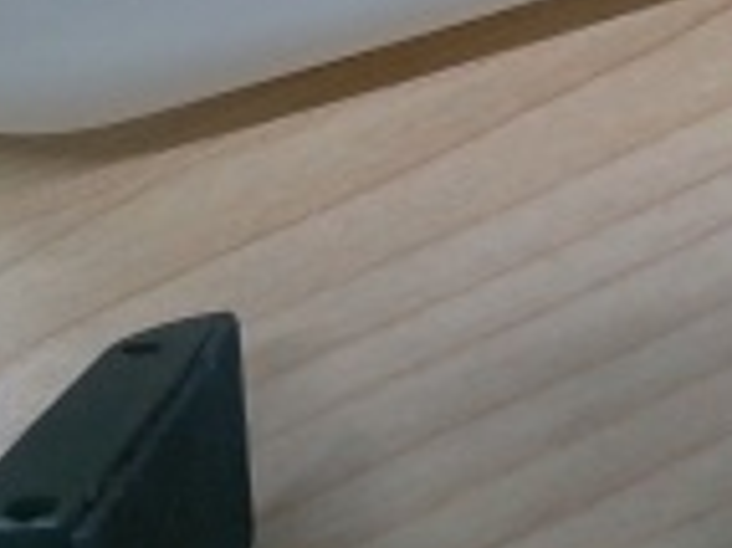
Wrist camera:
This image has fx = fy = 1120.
Q1. Tell me whether point (x=616, y=120) is closer to the camera than point (x=176, y=489).
A1. Nope

Q2. Estimate how far from the lens point (x=678, y=540) is.
A2. 10.3 centimeters

Q3. Give me the depth of point (x=688, y=58).
A3. 13.4 centimeters

Q4. Is point (x=258, y=427) or is point (x=186, y=376) the farther one from the camera?
A4. Point (x=258, y=427)

